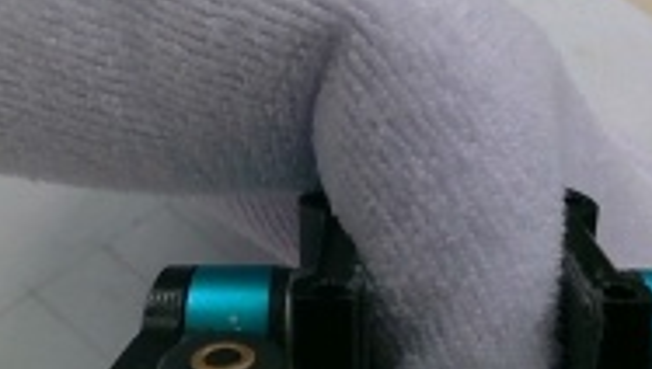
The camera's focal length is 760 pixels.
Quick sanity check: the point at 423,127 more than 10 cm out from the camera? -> No
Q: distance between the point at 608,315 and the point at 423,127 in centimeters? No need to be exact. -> 3 cm
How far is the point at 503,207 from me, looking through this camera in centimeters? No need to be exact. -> 8 cm
